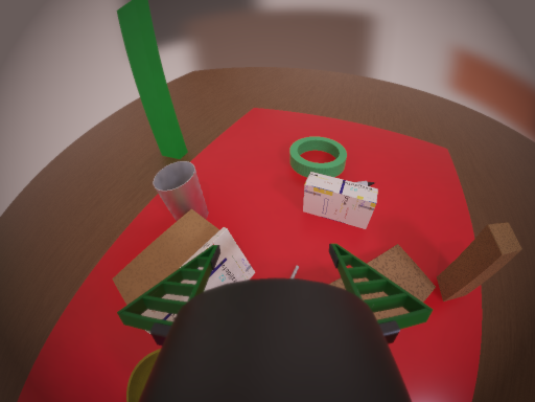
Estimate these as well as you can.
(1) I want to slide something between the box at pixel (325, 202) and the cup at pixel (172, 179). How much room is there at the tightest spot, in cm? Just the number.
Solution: 14
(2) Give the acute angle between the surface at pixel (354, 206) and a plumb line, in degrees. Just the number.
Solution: 0
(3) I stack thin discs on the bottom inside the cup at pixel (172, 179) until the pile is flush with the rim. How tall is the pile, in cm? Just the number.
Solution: 8
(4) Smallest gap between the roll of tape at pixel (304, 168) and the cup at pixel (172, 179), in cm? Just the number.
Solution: 16
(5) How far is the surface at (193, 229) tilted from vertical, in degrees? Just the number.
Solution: 90
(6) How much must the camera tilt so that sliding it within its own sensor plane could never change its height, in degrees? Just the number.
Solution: 44
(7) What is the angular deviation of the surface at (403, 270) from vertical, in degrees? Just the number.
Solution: 75
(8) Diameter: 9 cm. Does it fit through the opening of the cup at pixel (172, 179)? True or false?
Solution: False
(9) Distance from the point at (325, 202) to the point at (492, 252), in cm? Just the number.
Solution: 21
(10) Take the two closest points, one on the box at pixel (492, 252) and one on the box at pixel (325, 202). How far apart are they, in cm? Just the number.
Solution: 12
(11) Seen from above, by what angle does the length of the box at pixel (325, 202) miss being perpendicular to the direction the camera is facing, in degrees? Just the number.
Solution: 25
